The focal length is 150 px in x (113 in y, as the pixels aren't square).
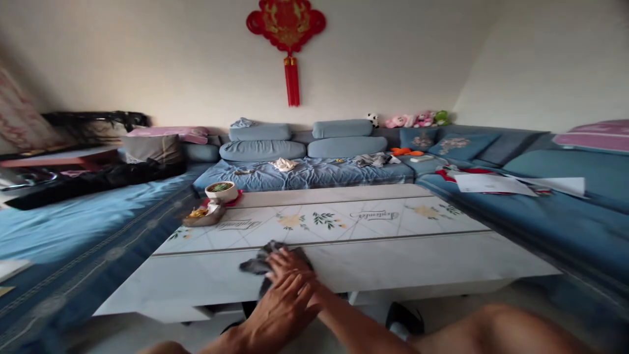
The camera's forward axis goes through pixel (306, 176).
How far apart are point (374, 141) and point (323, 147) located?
568 millimetres

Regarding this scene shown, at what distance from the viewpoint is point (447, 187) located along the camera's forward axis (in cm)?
107.3

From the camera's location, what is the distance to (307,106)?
5.348ft

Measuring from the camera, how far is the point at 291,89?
1.501 m

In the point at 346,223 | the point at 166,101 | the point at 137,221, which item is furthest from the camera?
the point at 166,101

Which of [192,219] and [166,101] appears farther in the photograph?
[166,101]

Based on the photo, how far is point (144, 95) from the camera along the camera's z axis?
1499 millimetres

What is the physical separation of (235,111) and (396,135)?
6.036 feet

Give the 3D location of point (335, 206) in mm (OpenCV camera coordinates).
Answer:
(139, 192, 739)

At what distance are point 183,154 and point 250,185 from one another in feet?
2.900

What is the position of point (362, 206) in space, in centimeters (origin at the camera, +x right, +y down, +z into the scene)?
(26.7, 19.3, 73.6)

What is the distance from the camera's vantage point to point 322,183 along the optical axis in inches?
48.62

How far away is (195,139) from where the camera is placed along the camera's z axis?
1554 mm

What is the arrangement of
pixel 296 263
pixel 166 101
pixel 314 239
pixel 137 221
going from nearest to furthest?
pixel 296 263 → pixel 314 239 → pixel 137 221 → pixel 166 101

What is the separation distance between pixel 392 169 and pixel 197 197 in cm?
163.5

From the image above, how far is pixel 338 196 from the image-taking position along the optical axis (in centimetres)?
82.5

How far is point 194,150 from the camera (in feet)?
5.070

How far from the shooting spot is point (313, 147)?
1.636 meters

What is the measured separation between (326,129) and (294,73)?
0.702 meters

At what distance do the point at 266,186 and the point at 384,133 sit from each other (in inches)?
62.72

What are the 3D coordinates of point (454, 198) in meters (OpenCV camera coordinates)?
(0.991, 0.197, 1.028)

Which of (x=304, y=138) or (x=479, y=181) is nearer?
(x=479, y=181)

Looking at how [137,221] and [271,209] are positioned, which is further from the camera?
[137,221]
